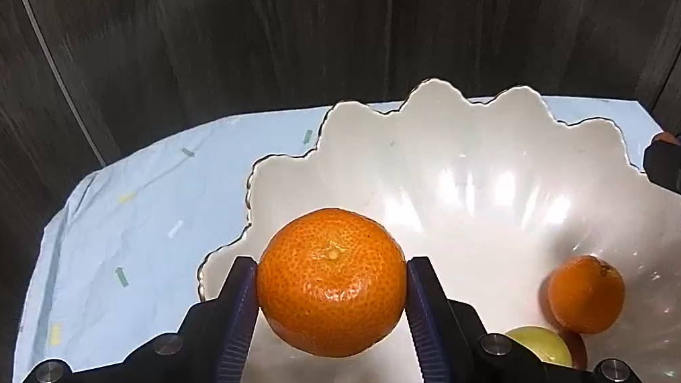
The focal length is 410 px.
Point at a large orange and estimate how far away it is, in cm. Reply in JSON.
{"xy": [331, 282], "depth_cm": 10.0}
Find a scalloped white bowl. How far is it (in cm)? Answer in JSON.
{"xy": [471, 134], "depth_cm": 25.1}
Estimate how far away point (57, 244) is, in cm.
24.4
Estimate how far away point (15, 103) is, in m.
0.27
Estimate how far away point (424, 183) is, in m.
0.25
